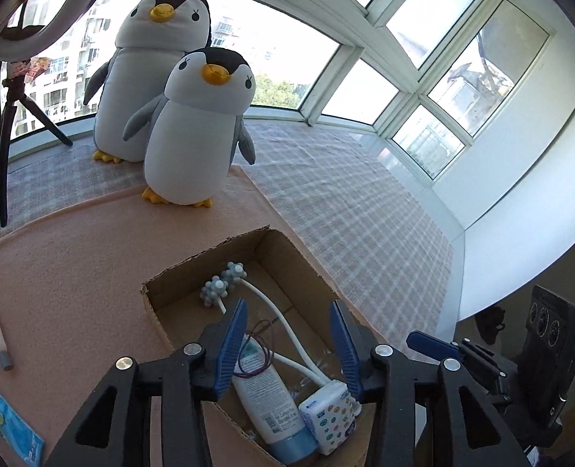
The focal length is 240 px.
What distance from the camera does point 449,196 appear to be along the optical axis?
3.681ft

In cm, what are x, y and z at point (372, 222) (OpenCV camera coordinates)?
(20.2, -2.8, 54.3)

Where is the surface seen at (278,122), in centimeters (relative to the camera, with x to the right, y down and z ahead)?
(-2.9, -33.5, 66.2)

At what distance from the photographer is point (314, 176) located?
1.791ft

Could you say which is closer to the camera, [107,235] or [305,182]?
[107,235]

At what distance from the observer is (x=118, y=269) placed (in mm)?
219

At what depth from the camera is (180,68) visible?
0.187 metres

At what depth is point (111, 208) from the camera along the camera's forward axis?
0.255 meters

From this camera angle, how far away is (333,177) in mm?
590

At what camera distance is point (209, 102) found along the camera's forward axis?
21.3 centimetres

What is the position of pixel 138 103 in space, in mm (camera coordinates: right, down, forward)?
(-202, -179, 241)

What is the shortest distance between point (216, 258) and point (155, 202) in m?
0.141

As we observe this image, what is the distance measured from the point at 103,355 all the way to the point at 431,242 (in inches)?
32.92

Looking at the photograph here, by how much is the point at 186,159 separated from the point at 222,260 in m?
0.125

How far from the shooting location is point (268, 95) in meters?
0.623

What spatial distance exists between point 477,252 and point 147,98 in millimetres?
1124

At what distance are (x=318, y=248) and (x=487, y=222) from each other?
3.506 ft

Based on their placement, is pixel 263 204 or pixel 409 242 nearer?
pixel 263 204

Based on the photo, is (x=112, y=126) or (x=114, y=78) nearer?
(x=114, y=78)

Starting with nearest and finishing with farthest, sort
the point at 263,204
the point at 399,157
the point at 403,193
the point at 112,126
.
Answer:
the point at 112,126 < the point at 263,204 < the point at 403,193 < the point at 399,157

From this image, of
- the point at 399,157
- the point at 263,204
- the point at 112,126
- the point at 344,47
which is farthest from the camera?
the point at 399,157

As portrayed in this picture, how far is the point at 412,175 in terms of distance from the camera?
109.0 cm

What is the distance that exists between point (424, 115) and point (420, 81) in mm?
211
